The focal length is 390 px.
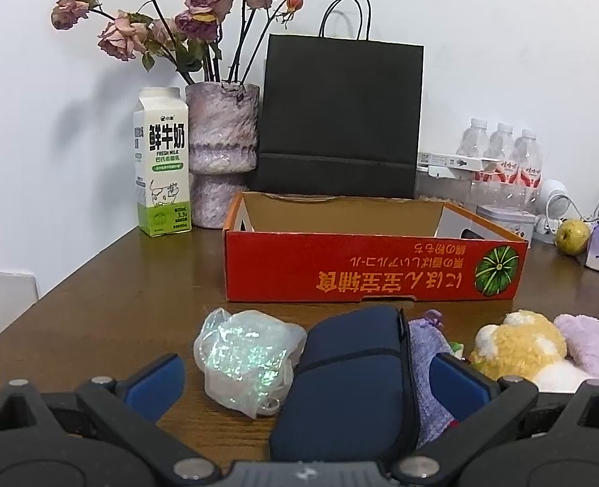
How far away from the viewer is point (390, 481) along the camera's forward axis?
5.5 centimetres

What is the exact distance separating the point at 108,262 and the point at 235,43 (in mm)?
466

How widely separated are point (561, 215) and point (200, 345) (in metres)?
0.78

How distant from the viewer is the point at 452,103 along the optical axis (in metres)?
0.69

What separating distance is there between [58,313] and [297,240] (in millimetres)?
249

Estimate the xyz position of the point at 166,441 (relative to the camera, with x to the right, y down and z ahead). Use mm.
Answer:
(-27, 39, 65)

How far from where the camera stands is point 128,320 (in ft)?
1.07

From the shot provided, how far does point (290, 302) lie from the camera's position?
0.38 metres

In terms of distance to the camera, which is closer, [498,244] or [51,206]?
[498,244]

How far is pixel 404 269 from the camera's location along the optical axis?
374 mm

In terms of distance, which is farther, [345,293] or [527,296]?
[527,296]

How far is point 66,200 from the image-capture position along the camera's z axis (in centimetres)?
73.6

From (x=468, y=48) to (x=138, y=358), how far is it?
0.78 m

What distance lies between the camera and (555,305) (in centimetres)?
38.9

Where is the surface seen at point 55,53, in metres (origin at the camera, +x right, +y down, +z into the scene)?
(-0.535, -0.424, 0.644)

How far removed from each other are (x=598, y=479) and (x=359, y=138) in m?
0.60

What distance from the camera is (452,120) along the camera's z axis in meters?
0.70

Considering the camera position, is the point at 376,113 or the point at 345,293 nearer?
the point at 345,293

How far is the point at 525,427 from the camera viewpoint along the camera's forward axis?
7.6 centimetres

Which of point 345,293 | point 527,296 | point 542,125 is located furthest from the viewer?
point 542,125

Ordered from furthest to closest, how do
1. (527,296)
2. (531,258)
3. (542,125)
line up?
(542,125), (531,258), (527,296)

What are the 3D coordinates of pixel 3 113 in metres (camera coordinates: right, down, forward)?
(-0.702, -0.318, 0.671)

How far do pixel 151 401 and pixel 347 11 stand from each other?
745mm
